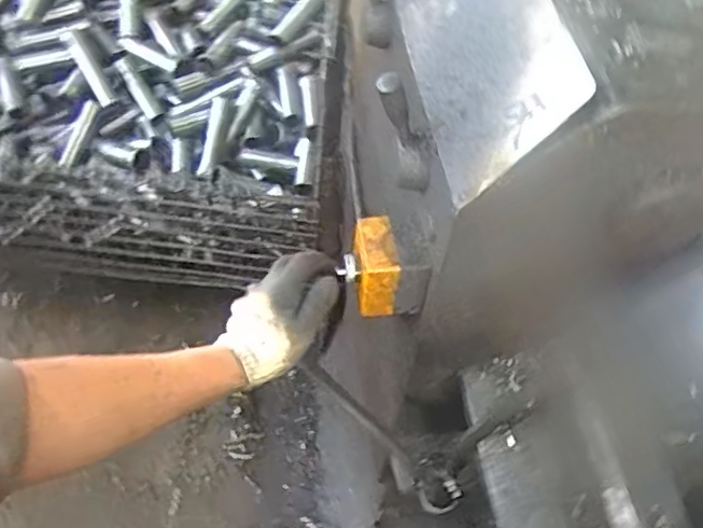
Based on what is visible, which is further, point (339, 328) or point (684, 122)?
point (339, 328)

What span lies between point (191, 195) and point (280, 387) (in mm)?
512

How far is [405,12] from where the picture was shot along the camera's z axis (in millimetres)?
625

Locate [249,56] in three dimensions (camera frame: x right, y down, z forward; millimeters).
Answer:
(-226, -459, 1427)

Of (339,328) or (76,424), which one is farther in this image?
(339,328)

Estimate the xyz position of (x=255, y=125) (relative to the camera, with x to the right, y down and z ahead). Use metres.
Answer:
(-0.216, -0.313, 1.458)

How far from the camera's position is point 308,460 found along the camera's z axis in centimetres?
141.2

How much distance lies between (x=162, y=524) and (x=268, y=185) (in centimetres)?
73.4

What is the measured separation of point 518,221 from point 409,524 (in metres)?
0.959

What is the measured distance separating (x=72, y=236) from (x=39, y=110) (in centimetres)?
33.6

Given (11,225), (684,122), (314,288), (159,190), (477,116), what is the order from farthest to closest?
(11,225) > (159,190) > (314,288) > (477,116) > (684,122)

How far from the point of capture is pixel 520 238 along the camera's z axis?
1.814ft

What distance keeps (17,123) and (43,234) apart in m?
0.288

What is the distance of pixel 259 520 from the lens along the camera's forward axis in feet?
4.424

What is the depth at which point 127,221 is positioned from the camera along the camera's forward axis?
1.329 meters

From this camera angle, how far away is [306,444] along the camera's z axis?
56.29 inches

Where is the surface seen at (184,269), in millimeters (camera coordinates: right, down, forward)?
(-367, 13, 1425)

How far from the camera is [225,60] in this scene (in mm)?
1459

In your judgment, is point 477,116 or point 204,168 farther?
point 204,168

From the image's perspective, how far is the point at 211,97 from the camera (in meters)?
1.456

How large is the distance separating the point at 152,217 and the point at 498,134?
0.968m

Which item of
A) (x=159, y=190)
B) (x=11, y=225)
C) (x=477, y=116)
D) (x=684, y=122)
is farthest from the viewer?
(x=11, y=225)

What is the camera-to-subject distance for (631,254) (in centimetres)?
57.5
